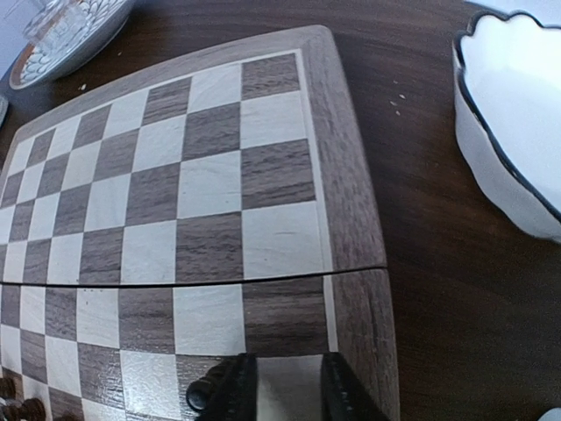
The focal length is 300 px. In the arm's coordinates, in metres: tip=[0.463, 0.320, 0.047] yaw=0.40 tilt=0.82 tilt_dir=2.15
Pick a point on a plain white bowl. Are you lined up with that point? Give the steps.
Plain white bowl: at (507, 56)
Where the gripper would land if lowered vertically: (292, 365)
Offset right in the picture ≈ 0.139 m
Offset up in the picture ≈ 0.150 m
Picture right, in the arm's axes = (cos(yaw), sin(yaw)) = (cos(0.40), sin(0.40)) = (0.921, 0.389)
Picture up, in the arm's axes = (-sin(yaw), cos(yaw)) = (-0.389, 0.921)
Move = offset right × picture right + offset up × picture up = 0.139 × (0.921, 0.389) + 0.150 × (-0.389, 0.921) = (0.070, 0.192) m
Goal = tip + move = (0.463, 0.320) + (0.070, 0.192) = (0.533, 0.512) m
Length of the move = √(0.070² + 0.192²) = 0.204 m
Lined up (within 0.02 m)? 0.204 ≥ 0.02, so no
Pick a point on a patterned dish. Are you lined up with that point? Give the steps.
Patterned dish: at (108, 17)
Where the gripper would land if lowered vertically: (292, 365)
Offset right in the picture ≈ -0.158 m
Offset up in the picture ≈ 0.255 m
Picture right, in the arm's axes = (cos(yaw), sin(yaw)) = (cos(0.40), sin(0.40)) = (0.921, 0.389)
Picture up, in the arm's axes = (-sin(yaw), cos(yaw)) = (-0.389, 0.921)
Move = offset right × picture right + offset up × picture up = -0.158 × (0.921, 0.389) + 0.255 × (-0.389, 0.921) = (-0.245, 0.173) m
Goal = tip + move = (0.463, 0.320) + (-0.245, 0.173) = (0.218, 0.493) m
Length of the move = √((-0.245)² + 0.173²) = 0.300 m
Lined up (within 0.02 m)? 0.300 ≥ 0.02, so no
